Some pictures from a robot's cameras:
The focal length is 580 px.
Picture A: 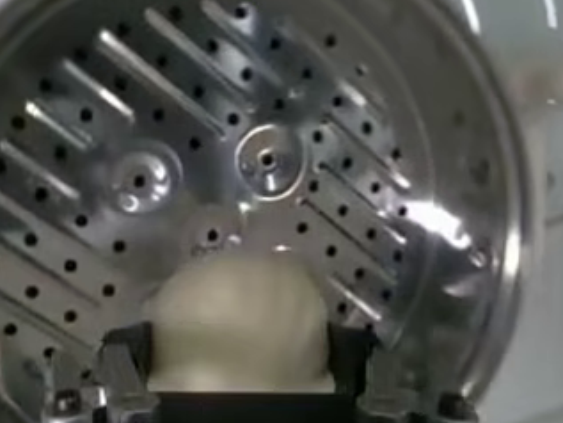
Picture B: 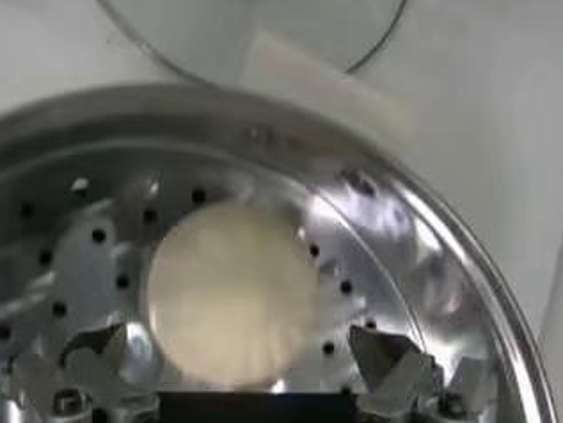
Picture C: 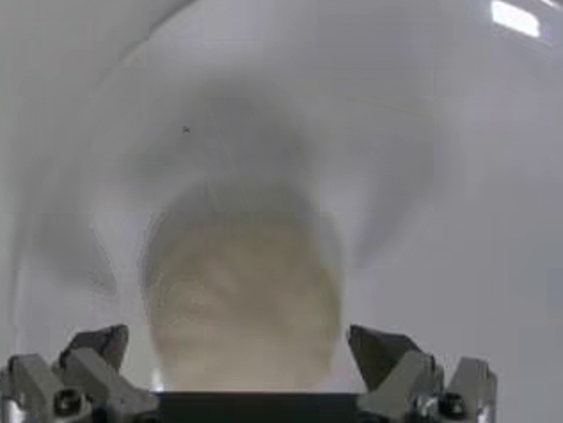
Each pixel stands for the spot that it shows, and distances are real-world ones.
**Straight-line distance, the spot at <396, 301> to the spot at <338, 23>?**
It comes to 0.127 metres.

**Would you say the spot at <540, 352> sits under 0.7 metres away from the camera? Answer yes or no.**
Yes.

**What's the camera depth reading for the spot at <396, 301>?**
The depth is 0.275 metres.

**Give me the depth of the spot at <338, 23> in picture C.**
The spot at <338, 23> in picture C sits about 0.258 metres away.

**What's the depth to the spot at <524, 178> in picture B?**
I'd estimate 0.517 metres.

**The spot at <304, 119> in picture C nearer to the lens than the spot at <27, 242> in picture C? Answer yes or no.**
No.

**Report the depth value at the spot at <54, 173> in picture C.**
Close to 0.226 metres.

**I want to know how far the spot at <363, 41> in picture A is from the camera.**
Looks like 0.324 metres.

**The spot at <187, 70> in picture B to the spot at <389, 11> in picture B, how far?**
Best guess: 0.176 metres.

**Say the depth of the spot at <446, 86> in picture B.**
Looks like 0.496 metres.

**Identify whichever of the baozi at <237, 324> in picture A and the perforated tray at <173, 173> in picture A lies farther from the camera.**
It's the perforated tray.

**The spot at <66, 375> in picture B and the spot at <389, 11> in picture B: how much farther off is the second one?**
0.322 metres.

